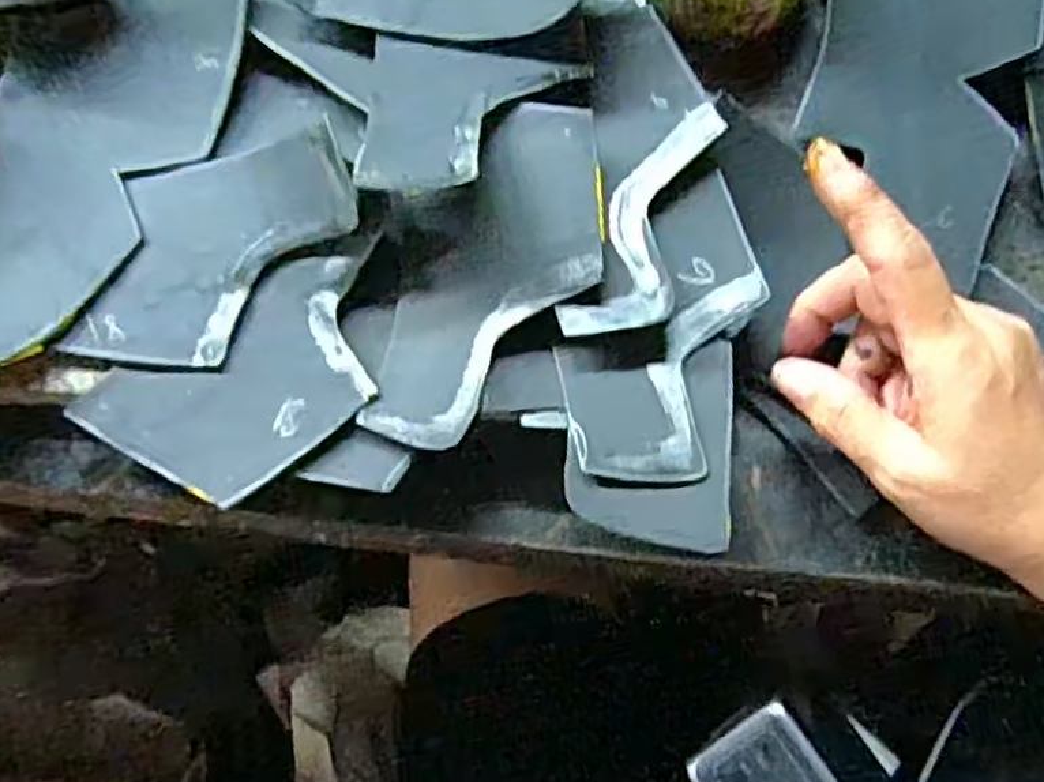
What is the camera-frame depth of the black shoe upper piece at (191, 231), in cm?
32.9
